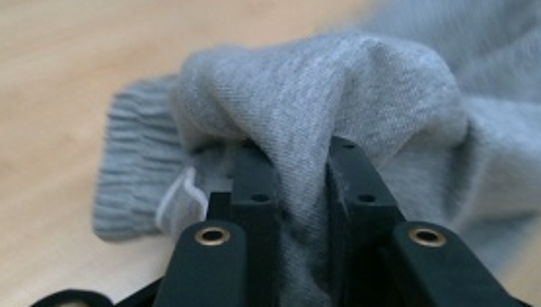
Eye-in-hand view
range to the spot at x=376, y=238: 3.2 in
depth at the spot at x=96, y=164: 10.9 in
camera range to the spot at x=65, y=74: 13.2 in
